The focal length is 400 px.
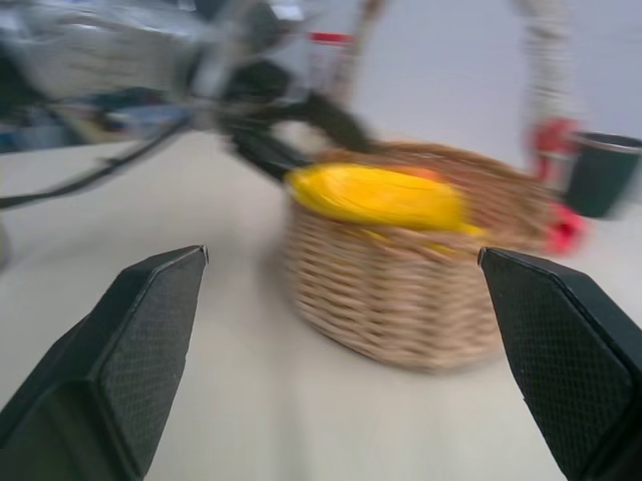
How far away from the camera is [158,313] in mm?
71

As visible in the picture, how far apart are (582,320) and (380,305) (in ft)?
0.600

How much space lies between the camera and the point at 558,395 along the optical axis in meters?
0.069

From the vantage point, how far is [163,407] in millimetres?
73

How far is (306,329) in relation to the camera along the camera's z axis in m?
0.287

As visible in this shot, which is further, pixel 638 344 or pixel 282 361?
pixel 282 361

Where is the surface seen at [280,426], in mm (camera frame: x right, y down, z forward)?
(-19, 104, 218)

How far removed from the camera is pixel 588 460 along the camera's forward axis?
0.202 ft

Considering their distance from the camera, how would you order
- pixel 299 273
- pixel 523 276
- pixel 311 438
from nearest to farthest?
pixel 523 276 < pixel 311 438 < pixel 299 273

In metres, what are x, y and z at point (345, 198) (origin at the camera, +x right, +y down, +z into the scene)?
(0.018, -0.024, 0.238)

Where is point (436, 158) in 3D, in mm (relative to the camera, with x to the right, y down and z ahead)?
(118, -78, 386)

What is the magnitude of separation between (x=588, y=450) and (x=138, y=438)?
0.072 meters

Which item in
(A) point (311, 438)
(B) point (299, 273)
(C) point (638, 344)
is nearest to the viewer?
(C) point (638, 344)

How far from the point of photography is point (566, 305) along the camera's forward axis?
6.8 cm

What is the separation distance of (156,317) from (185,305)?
0.016m

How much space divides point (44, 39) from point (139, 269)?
10.02 inches

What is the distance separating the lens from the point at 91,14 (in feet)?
0.805

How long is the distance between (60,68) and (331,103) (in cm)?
18.1

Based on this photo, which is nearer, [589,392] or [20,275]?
[589,392]

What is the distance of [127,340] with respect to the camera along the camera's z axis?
6.0 cm

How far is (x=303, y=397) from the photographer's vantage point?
0.771 feet
